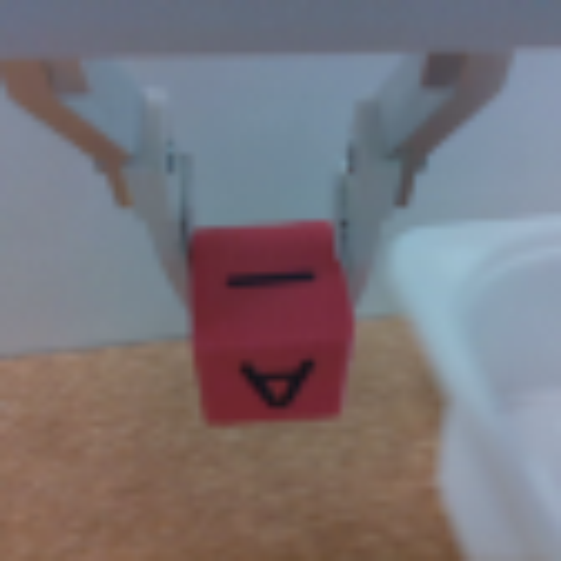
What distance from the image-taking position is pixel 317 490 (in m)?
0.32

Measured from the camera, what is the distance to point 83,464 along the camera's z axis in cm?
33.1

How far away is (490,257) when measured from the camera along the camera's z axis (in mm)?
313

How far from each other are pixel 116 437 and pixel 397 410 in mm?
142

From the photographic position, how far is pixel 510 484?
218mm

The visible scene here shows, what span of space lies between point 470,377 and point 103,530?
0.17 m

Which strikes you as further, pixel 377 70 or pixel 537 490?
pixel 377 70

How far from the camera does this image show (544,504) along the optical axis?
0.21m

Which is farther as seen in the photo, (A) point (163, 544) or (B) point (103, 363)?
(B) point (103, 363)

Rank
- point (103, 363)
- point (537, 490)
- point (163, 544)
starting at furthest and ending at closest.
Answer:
point (103, 363)
point (163, 544)
point (537, 490)

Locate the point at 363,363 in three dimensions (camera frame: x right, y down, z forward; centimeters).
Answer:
(4.3, 4.6, 39.0)

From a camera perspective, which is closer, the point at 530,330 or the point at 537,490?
the point at 537,490

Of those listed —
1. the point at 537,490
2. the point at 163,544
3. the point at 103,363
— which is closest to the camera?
the point at 537,490

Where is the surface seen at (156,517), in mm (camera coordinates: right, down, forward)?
(-57, 104, 310)

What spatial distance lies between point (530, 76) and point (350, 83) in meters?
0.09

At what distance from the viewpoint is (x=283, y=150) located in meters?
0.35

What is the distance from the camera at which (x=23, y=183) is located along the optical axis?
1.074 ft

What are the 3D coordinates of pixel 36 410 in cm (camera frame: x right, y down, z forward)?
(-12.6, 6.5, 35.5)

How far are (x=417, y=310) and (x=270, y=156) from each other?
11.8 cm

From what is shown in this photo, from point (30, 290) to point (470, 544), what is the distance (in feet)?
0.80

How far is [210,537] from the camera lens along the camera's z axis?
0.30 meters

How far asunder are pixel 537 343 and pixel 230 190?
6.73 inches

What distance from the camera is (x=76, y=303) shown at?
0.37 meters
